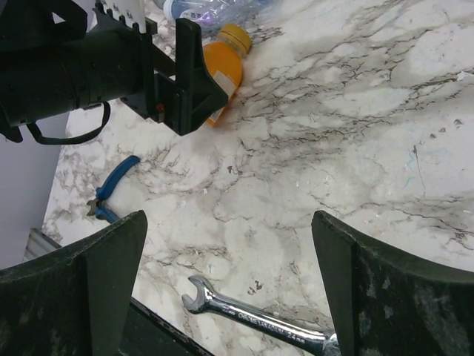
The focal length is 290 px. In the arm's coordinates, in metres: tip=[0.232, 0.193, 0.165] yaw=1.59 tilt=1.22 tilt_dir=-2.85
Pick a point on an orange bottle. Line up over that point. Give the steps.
Orange bottle: pixel (224, 53)
Spot straight below the gripper: (332, 235)
Gap right in the image ≈ -0.085 m
Gap up in the image ≈ 0.205 m
Image right, in the arm's axes = (cos(yaw), sin(yaw)) = (cos(1.59), sin(1.59)) = (-0.019, 1.000)
Image up, in the arm's axes = (-sin(yaw), cos(yaw)) = (-1.000, -0.019)
Move = gap right × image right + gap up × image up = -0.085 × (-0.019, 1.000) + 0.205 × (-1.000, -0.019) = (-0.203, -0.089) m
Target = tip + move = (0.232, 0.193) + (-0.203, -0.089) = (0.029, 0.104) m
Length of the move = √((-0.203)² + (-0.089)²) = 0.222 m
Already lined up (within 0.02 m)? 0.222 ≥ 0.02, so no
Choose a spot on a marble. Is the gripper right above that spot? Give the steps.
Marble: pixel (348, 122)
Spot straight below the gripper: (332, 235)
Gap right in the image ≈ 0.027 m
Gap up in the image ≈ 0.104 m
Image right, in the arm's axes = (cos(yaw), sin(yaw)) = (cos(1.59), sin(1.59)) = (-0.019, 1.000)
Image up, in the arm's axes = (-sin(yaw), cos(yaw)) = (-1.000, -0.019)
Move = gap right × image right + gap up × image up = 0.027 × (-0.019, 1.000) + 0.104 × (-1.000, -0.019) = (-0.105, 0.025) m
Target = tip + move = (0.232, 0.193) + (-0.105, 0.025) = (0.127, 0.218) m
Length of the move = √((-0.105)² + 0.025²) = 0.108 m
Lined up (within 0.02 m)? 0.108 ≥ 0.02, so no
